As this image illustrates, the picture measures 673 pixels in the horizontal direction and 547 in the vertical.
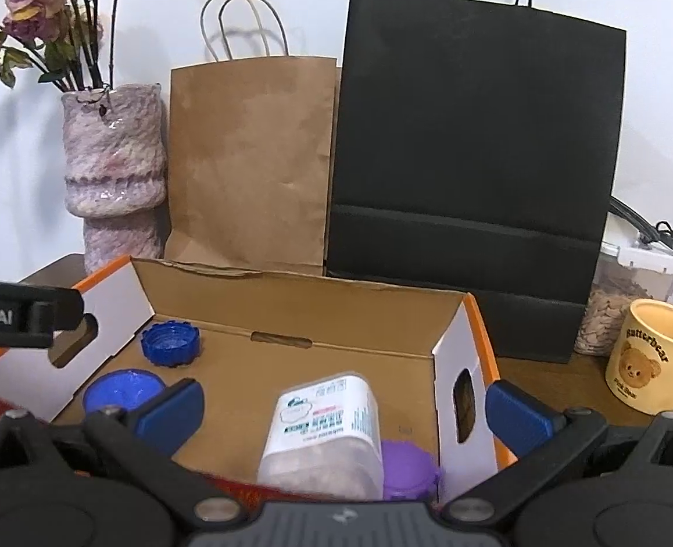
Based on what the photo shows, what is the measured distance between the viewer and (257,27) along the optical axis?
0.447 m

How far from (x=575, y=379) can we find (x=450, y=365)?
0.145 meters

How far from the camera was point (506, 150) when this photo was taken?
34.0cm

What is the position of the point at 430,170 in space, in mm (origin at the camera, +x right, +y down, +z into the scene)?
(82, -90, 362)

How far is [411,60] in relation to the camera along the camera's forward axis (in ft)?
1.099

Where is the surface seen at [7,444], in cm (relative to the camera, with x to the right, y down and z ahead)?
(-6.8, 3.5, 6.5)

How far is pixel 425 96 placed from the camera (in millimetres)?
343

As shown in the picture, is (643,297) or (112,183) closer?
(643,297)

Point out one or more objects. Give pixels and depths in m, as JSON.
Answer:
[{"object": "purple lid", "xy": [406, 469], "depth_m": 0.240}, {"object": "ridged cap", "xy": [170, 342], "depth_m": 0.357}, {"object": "yellow bear mug", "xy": [659, 364], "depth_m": 0.289}, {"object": "white label", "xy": [324, 433], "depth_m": 0.222}]

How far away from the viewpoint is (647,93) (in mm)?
376

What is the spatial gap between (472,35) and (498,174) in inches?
4.93

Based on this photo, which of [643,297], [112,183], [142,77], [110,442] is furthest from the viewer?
[142,77]

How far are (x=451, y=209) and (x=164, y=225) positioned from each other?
14.31 inches

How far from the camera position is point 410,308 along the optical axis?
14.71 inches

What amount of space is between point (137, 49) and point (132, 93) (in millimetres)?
131

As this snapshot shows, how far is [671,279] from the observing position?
0.344 metres

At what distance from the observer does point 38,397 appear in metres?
0.257

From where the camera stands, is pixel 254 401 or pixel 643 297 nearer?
pixel 254 401
